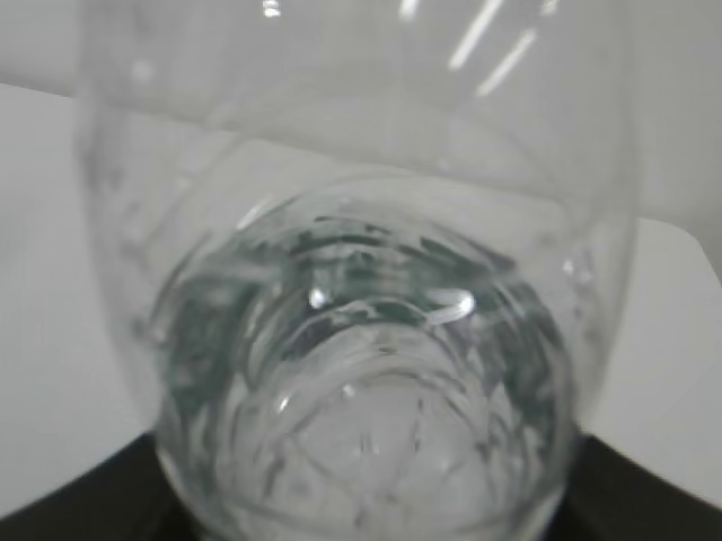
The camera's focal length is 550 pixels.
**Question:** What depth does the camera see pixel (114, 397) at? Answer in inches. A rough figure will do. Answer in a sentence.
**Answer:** Pixel (114, 397) is at a depth of 12 in.

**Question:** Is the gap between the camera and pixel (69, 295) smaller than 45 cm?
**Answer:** Yes.

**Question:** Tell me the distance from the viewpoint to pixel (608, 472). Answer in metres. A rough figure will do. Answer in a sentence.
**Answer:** Along the camera's viewing axis, pixel (608, 472) is 0.07 m out.

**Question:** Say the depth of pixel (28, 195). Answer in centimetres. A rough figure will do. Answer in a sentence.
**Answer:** From where the picture was taken, pixel (28, 195) is about 41 cm away.

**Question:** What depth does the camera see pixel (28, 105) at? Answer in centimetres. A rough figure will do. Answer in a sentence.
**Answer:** Relative to the camera, pixel (28, 105) sits at a depth of 52 cm.

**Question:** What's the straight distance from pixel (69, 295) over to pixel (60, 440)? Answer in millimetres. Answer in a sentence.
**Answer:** The vector from pixel (69, 295) to pixel (60, 440) has a length of 104 mm.

